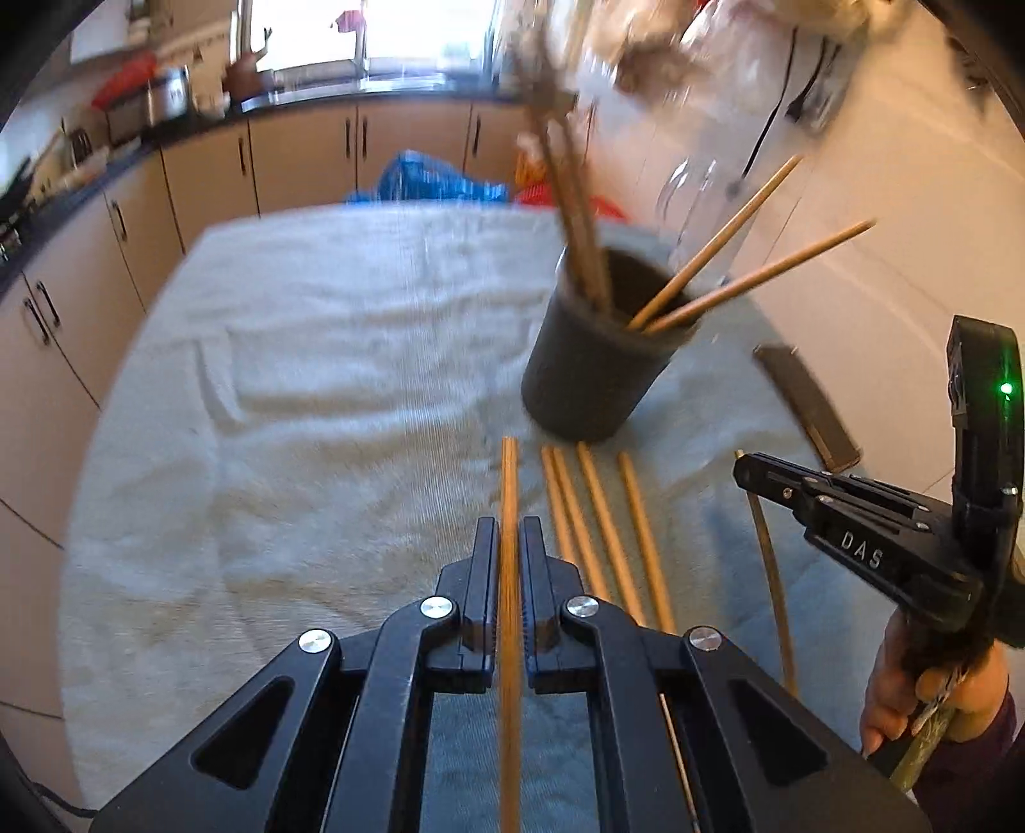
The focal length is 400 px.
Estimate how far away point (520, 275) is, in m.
0.354
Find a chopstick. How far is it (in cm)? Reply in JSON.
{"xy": [681, 316], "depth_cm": 18.7}
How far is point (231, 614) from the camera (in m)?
0.144
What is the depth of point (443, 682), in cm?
6.6
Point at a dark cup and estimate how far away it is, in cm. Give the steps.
Pixel: (589, 371)
Edge pixels: (541, 329), (665, 367)
Span in the image = √((665 − 541)² + (367 − 329)²) = 130 px
Real span ≈ 7.2 cm
Distance from the camera = focal length × real span ÷ span in the image = 400 × 7.2 ÷ 130 = 22.2 cm
